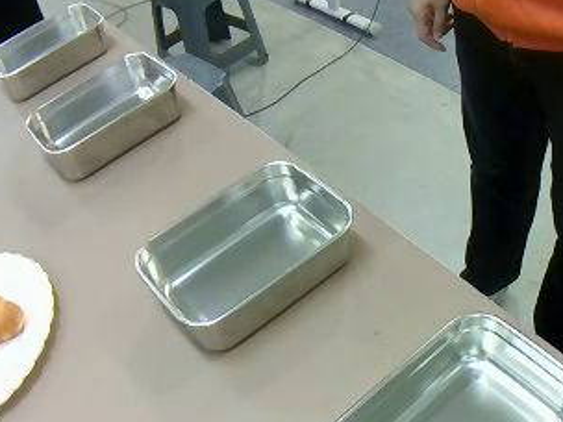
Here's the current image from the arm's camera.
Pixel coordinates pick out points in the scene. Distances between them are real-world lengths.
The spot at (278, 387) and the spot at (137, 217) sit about 11.0 in from each other.
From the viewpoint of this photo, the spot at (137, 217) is 28.6 in away.
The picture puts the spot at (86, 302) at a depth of 25.7 in.
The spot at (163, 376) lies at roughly 22.6 in from the camera.
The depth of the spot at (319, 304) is 23.5 in.
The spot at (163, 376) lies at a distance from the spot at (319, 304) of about 6.1 in.
